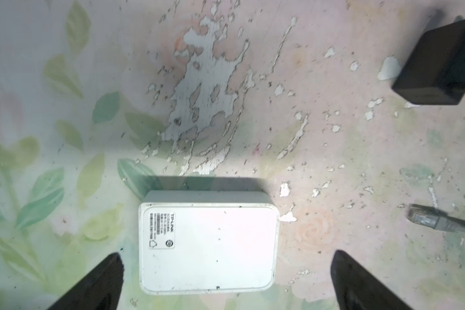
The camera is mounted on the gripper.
[request] Scanning the image left to right, which of the white tp-link switch at pixel (209, 246) or the plug at pixel (420, 215) would the arm reach last?
[reply] the plug
[request] If the plug at pixel (420, 215) is tapped gently on its right side as the camera sees it, so it shifts a bit, are the white tp-link switch at pixel (209, 246) and the plug at pixel (420, 215) further apart or closer together afterwards?
[reply] closer together
